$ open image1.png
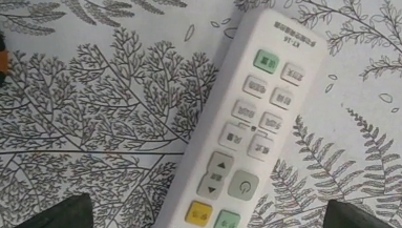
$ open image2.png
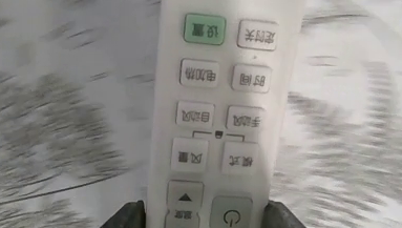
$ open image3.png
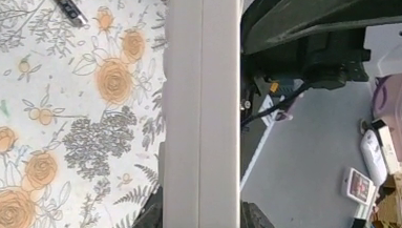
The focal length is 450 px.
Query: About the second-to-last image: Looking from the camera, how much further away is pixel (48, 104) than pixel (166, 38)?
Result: About 48 mm
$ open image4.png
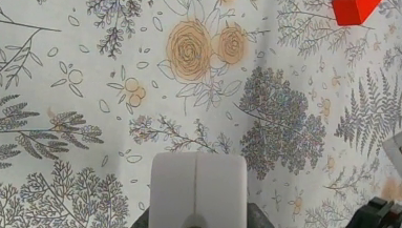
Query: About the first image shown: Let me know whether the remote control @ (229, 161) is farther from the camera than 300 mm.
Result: No
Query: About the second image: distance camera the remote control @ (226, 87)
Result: About 118 mm
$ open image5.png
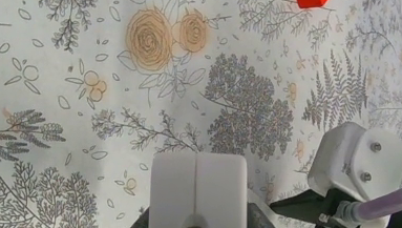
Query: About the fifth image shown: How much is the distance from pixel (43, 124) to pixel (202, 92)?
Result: About 128 mm
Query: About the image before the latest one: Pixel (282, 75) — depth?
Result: About 376 mm
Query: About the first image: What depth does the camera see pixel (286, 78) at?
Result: About 187 mm
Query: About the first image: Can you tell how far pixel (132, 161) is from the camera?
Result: About 199 mm
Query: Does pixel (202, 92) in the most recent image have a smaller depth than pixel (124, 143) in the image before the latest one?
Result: No
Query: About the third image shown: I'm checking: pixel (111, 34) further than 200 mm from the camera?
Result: Yes
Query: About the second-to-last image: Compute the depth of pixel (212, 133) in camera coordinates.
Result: About 324 mm
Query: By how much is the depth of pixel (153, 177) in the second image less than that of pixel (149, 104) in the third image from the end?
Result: 331 mm
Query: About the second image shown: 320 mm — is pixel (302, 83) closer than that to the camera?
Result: Yes
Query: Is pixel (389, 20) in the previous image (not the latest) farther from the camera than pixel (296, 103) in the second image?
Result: Yes
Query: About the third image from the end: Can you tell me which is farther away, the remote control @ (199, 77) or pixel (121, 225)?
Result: Pixel (121, 225)
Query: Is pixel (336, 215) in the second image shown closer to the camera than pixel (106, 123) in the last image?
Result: Yes
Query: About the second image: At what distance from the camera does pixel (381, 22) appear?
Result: About 173 mm
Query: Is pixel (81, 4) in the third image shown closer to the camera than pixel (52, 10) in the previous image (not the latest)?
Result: No
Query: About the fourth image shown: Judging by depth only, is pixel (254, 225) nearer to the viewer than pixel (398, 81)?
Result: Yes
